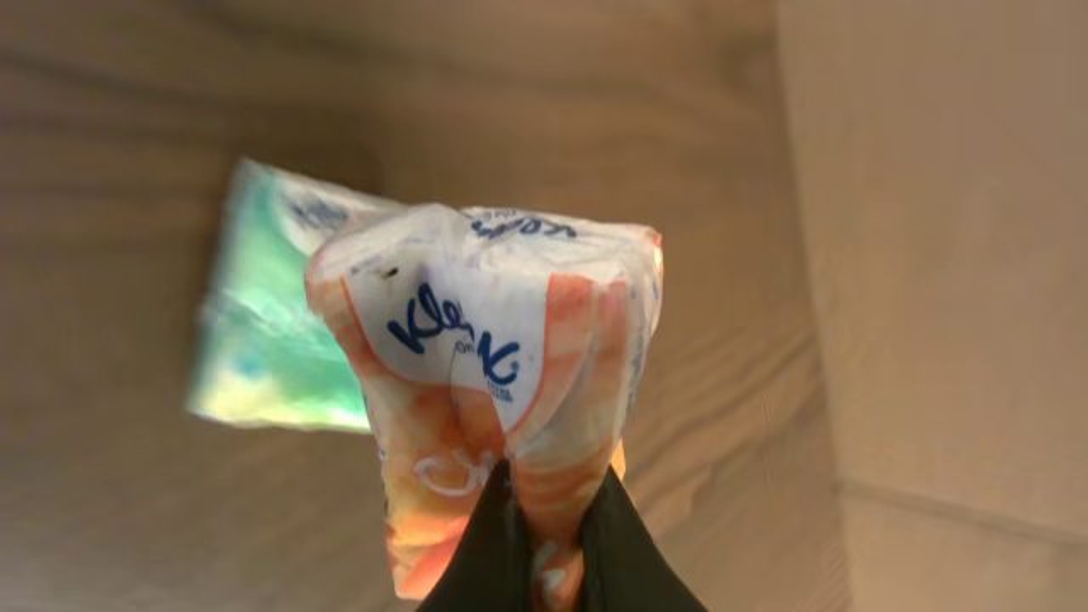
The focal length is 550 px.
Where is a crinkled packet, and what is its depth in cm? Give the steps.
Pixel: (274, 371)
Opposite edges: (277, 424), (314, 180)
Apparent span = sqrt((314 - 277)^2 + (424 - 180)^2) = 247 px
Real span: about 8.4 cm
Depth = focal length * real span / apparent span = 550 * 8.4 / 247 = 18.7 cm
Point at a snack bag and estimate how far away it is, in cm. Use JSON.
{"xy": [488, 306], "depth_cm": 7.6}
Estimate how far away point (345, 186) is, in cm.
20.7
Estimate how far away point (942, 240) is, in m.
0.430
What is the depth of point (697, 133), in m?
0.341
